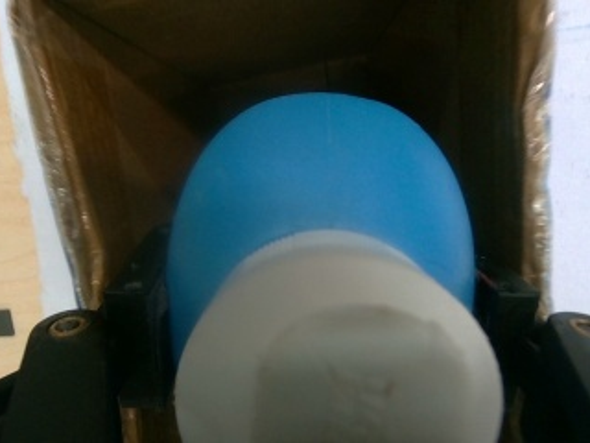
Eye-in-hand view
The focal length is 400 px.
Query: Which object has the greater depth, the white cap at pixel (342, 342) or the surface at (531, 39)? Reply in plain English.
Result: Of the white cap at pixel (342, 342) and the surface at (531, 39), the one with the larger depth is the surface at (531, 39).
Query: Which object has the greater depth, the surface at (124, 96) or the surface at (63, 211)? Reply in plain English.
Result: Of the surface at (124, 96) and the surface at (63, 211), the one with the larger depth is the surface at (124, 96).
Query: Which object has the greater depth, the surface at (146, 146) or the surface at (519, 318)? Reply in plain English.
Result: Of the surface at (146, 146) and the surface at (519, 318), the one with the larger depth is the surface at (146, 146).
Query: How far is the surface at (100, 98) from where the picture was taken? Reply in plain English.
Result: The surface at (100, 98) is at a depth of 10.1 cm.
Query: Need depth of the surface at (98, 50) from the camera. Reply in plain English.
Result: The surface at (98, 50) lies at roughly 10.2 cm from the camera.
